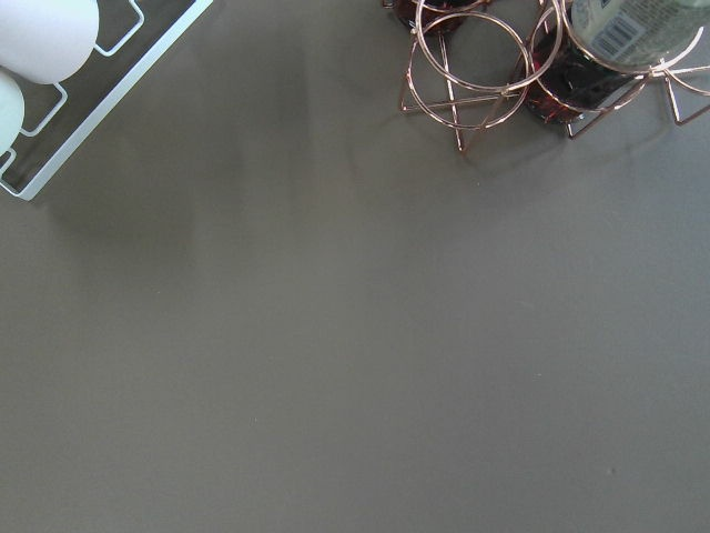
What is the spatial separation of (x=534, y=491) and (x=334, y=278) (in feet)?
0.726

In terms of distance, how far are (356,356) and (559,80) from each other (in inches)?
9.69

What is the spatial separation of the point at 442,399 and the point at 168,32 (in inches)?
14.53

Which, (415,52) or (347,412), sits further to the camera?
(415,52)

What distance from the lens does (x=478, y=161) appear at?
0.417 metres

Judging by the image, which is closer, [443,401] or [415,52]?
[443,401]

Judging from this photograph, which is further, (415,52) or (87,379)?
(415,52)

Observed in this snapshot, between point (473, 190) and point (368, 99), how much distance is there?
113mm

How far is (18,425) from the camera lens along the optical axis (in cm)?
39.3

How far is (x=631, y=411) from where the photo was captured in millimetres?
396

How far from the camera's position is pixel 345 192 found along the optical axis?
41.4 centimetres

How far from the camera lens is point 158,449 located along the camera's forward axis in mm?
391

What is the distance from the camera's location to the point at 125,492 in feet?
1.272

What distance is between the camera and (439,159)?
16.44 inches

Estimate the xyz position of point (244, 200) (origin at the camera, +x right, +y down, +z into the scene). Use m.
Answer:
(-0.089, -0.055, 0.413)

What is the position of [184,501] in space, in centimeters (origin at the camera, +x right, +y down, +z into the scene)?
(-12.8, 17.4, 38.7)

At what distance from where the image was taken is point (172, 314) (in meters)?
0.403

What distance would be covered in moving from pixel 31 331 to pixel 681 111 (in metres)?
0.551

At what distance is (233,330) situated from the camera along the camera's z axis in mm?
402

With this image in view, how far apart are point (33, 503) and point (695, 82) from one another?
621 mm

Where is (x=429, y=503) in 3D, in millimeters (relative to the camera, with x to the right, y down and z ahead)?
(56, 176, 388)
